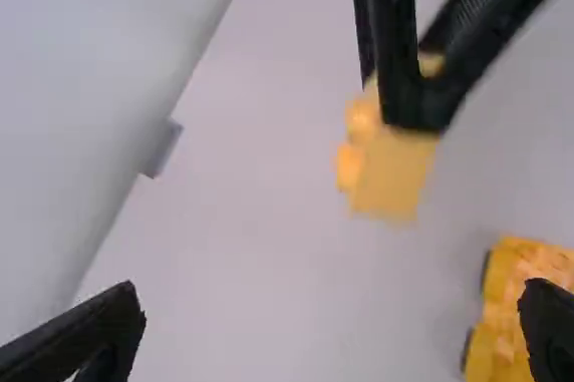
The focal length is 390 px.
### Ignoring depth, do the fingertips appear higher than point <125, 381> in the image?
yes

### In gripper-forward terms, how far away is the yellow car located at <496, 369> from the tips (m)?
0.067 m

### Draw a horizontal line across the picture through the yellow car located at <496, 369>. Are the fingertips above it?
yes

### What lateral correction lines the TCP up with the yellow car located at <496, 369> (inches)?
right: 3.5 in

